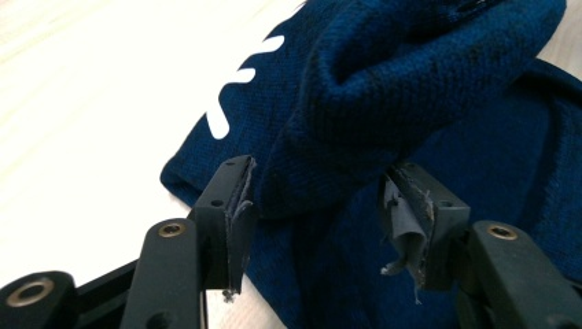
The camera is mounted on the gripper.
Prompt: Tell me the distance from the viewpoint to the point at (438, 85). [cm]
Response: 6.5

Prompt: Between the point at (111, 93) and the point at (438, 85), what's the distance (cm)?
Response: 21.3

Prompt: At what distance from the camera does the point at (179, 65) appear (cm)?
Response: 22.2

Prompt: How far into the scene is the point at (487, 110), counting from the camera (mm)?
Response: 195

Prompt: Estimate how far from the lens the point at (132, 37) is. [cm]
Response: 24.0

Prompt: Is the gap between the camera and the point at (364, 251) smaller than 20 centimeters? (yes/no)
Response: yes

